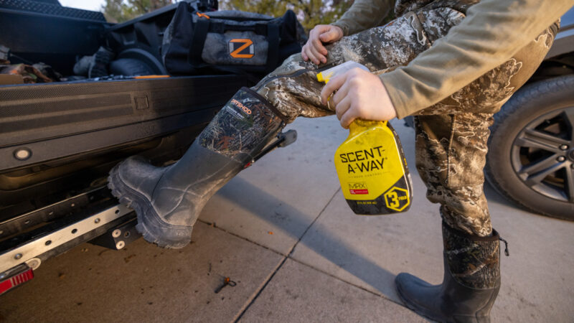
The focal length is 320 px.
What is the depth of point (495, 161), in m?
1.094
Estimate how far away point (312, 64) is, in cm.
69.7
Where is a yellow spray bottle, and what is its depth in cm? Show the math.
Position in the image: (372, 163)
Endpoints: (339, 65), (389, 213)
Size in the image = √((389 − 339)² + (213 − 65)²) = 156 px
Real size ≈ 26.4 cm
Distance from the camera = focal length × real size ÷ size in the image = 320 × 26.4 ÷ 156 = 54.2 cm
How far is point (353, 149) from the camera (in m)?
0.549
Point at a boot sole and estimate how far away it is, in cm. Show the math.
Position in the image: (148, 216)
Endpoints: (107, 177), (182, 247)
Size in the image = √((182 − 107)² + (247 − 177)²) = 103 px
Real size ≈ 23.4 cm
Distance from the camera = focal length × real size ÷ size in the image = 320 × 23.4 ÷ 103 = 72.7 cm
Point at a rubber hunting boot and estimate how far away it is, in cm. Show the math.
Position in the image: (194, 169)
Endpoints: (137, 225), (272, 106)
Size in the image = √((272 − 137)² + (225 − 106)²) = 180 px
Real size ≈ 40.3 cm
Distance from the camera = focal length × real size ÷ size in the image = 320 × 40.3 ÷ 180 = 71.6 cm
